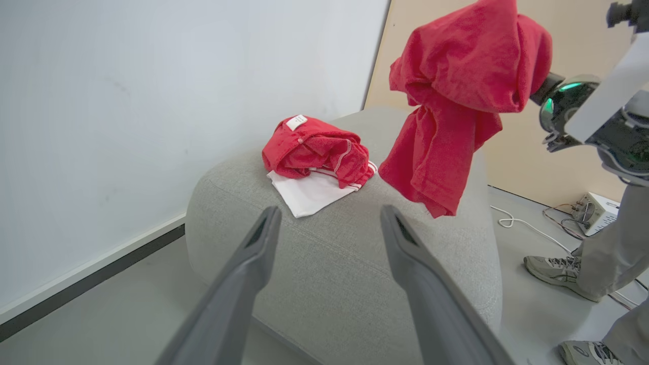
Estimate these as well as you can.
The red garment at (x=457, y=101) and the seat at (x=354, y=264) are 24 cm apart.
The estimated distance from pixel (x=593, y=110) to pixel (x=242, y=171) is 45 cm.
Measured from the camera, the seat at (x=354, y=264) is 34 cm away.
Along the camera's viewing axis, pixel (x=242, y=171) is 45 cm out.
Between pixel (x=593, y=110) and pixel (x=443, y=207), the one lying at greater depth is pixel (x=443, y=207).
